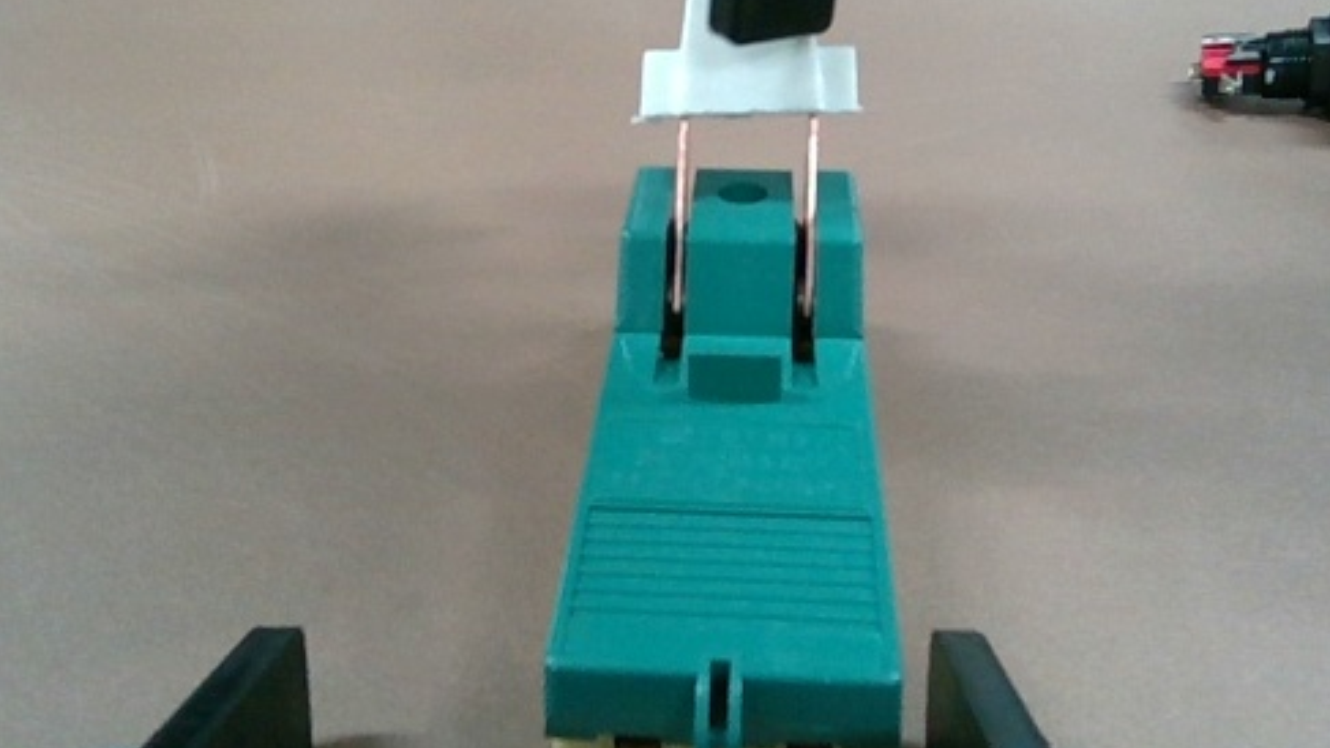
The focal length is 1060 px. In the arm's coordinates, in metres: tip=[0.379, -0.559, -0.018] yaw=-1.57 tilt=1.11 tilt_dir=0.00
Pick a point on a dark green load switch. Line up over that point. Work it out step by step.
Dark green load switch: pixel (736, 533)
Where the gripper would land: (619, 695)
Offset right in the image ≈ 0.018 m
Offset up in the image ≈ -0.006 m, ignoring height (the point only appears above the landing spot because of the viewpoint)
Image right, in the arm's axes = (cos(yaw), sin(yaw)) = (cos(-1.57), sin(-1.57)) = (0.001, -1.000)
Image up, in the arm's axes = (-sin(yaw), cos(yaw)) = (1.000, 0.001)
Move = offset right × image right + offset up × image up = 0.018 × (0.001, -1.000) + (-0.006) × (1.000, 0.001) = (-0.006, -0.018) m
New position = tip + move = (0.379, -0.559) + (-0.006, -0.018) = (0.373, -0.577) m
Length of the move = √((-0.006)² + (-0.018)²) = 0.019 m
Already lined up (within 0.02 m)? 0.019 < 0.02, so yes
